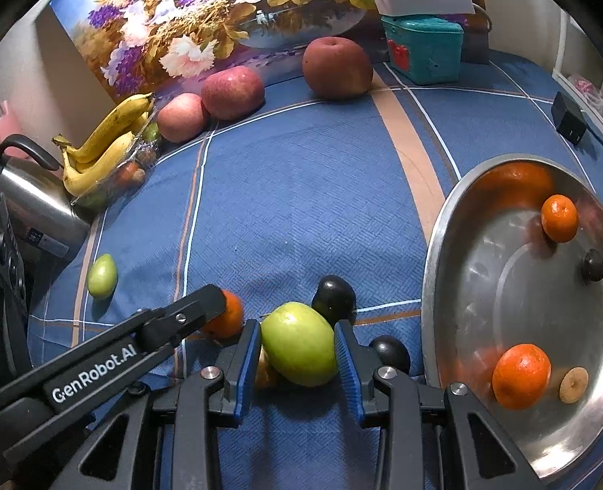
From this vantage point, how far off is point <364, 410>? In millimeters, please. 62 millimeters
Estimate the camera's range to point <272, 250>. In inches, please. 7.2 inches
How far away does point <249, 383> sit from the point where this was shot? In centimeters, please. 7.9 centimeters
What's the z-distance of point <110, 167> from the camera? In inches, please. 9.8 inches
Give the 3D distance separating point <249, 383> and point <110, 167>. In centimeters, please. 33.2 centimeters
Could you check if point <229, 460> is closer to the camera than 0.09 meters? No
